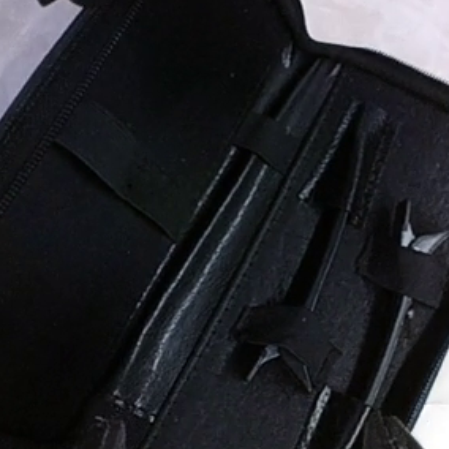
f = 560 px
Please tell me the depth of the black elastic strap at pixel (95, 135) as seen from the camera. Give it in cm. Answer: Around 17.3cm.
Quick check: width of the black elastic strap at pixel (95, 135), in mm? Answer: Around 19mm across.
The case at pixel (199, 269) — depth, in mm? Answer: 220mm from the camera.
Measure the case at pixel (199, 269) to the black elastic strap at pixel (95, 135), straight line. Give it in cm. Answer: ~7.5cm
